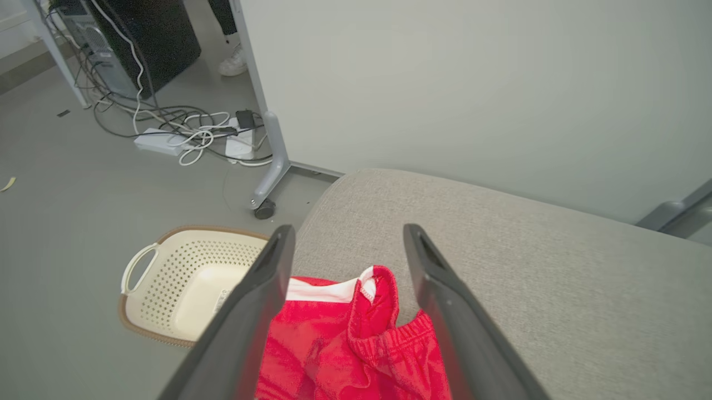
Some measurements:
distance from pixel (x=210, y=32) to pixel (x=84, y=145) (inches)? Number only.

49.6

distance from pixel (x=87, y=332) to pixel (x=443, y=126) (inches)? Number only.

38.4

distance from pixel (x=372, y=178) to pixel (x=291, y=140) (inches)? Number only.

17.7

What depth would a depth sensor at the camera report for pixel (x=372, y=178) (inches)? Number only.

16.9

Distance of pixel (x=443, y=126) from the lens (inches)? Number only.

23.5

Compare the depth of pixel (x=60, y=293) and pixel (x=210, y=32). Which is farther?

pixel (x=210, y=32)

